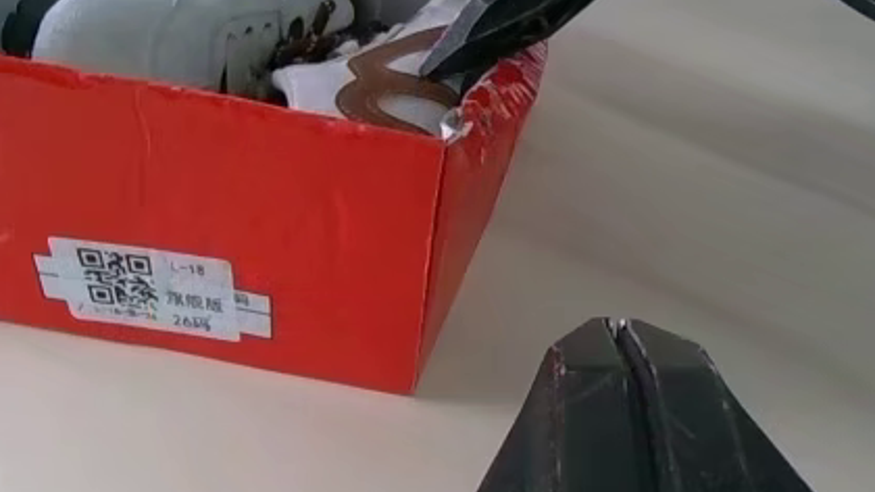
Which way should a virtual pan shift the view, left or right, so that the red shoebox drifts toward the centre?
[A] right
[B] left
[B] left
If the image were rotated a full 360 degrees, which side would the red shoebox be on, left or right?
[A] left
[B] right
[A] left
